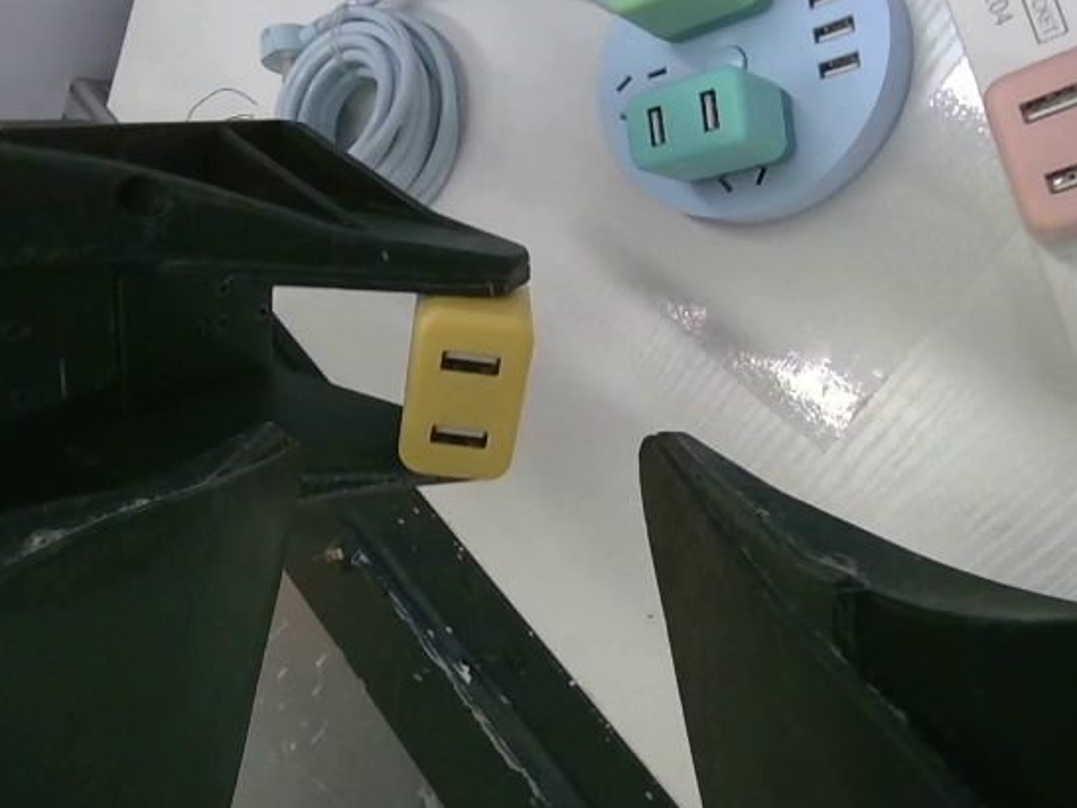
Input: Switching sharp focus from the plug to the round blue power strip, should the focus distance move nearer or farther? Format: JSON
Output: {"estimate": "farther"}
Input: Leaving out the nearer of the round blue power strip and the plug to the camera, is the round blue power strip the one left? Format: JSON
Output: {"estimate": "yes"}
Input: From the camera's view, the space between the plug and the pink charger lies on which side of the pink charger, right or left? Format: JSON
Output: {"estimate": "left"}
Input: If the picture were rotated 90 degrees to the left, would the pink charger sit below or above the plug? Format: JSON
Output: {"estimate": "above"}
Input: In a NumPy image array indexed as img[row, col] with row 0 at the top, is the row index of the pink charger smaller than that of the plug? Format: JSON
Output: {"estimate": "yes"}
